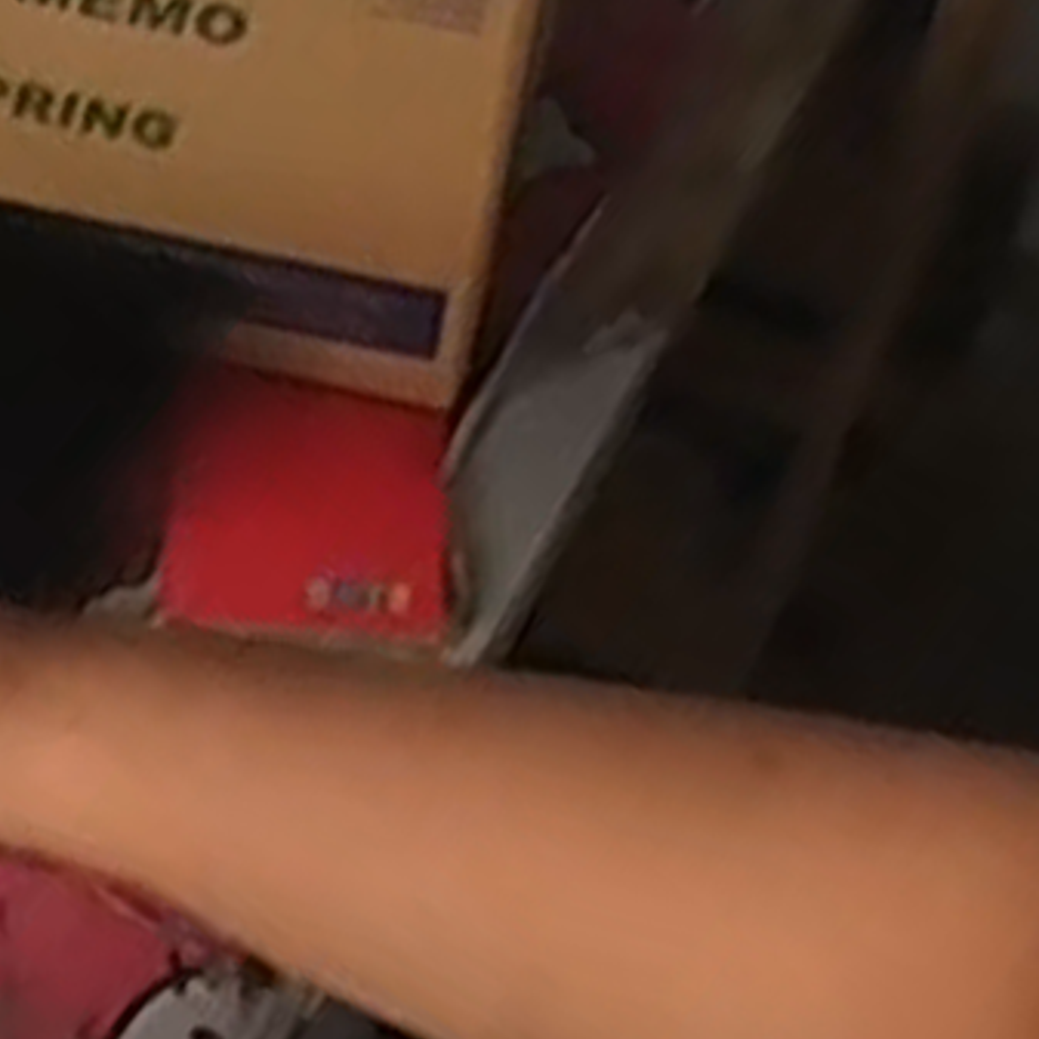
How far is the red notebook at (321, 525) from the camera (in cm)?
73.1
